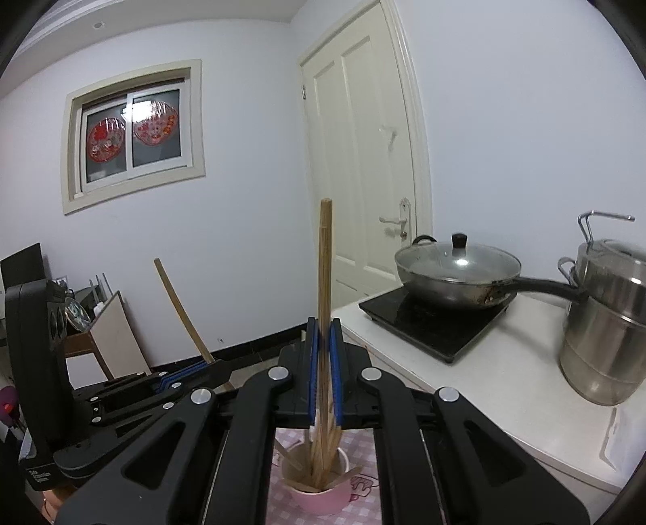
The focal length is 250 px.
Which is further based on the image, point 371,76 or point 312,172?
point 312,172

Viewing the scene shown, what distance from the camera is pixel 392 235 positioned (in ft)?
3.52

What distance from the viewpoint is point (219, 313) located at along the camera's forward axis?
156.7 centimetres

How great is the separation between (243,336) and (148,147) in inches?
57.79

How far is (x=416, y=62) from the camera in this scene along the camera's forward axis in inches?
26.08

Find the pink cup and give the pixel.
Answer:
[318,499]

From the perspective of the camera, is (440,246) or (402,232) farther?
(402,232)

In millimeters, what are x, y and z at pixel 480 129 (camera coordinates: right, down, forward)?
(487, -412, 570)

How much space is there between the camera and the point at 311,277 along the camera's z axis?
183.7 cm

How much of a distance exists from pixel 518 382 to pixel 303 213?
1584mm

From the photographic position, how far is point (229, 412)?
0.210 feet

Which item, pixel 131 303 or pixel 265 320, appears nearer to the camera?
pixel 131 303

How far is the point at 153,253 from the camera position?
1290 millimetres

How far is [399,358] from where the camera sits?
44.4cm

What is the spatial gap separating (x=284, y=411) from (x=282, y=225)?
1638 millimetres

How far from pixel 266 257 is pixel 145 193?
91.4 centimetres

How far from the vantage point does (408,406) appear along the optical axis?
6.2 cm

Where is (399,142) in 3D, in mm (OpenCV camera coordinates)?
(310, -486, 888)
